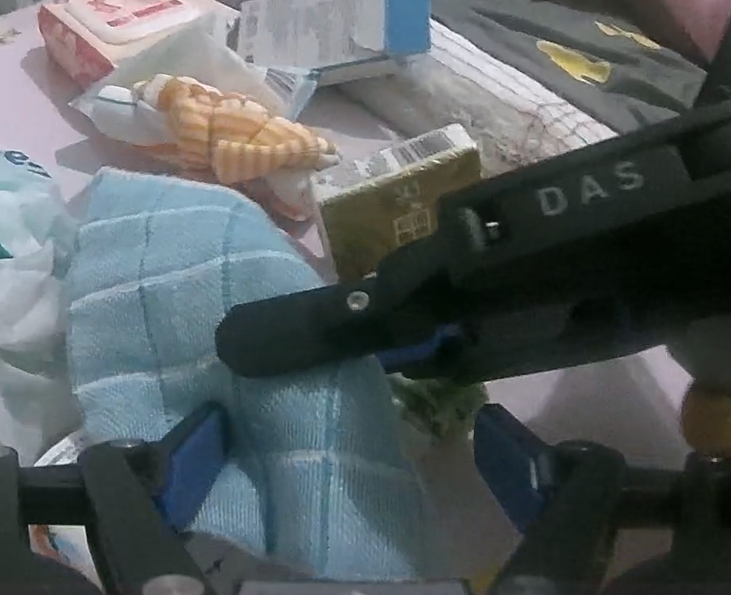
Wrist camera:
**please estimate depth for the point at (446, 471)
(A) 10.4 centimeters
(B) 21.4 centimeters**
B

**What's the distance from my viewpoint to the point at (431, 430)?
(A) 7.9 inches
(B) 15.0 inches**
A

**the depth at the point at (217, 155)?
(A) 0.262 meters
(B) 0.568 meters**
A

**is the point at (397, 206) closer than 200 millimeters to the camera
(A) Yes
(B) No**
B

